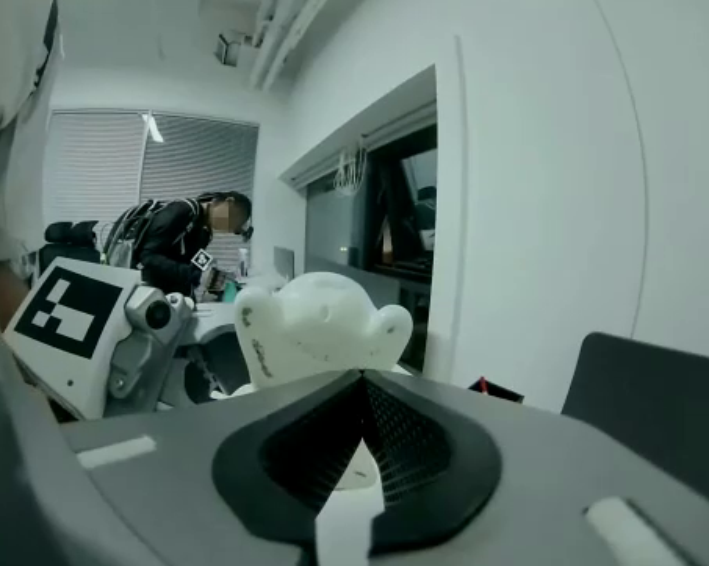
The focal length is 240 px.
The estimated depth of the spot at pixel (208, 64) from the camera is 1482 millimetres.
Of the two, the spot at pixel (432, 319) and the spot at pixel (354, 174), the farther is the spot at pixel (354, 174).
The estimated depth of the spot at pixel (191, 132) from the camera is 1664 millimetres.
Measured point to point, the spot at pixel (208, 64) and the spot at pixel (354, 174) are 1957 millimetres apart.
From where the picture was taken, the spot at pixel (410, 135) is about 994 millimetres away.
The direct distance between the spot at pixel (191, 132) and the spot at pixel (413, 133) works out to 2034 millimetres.
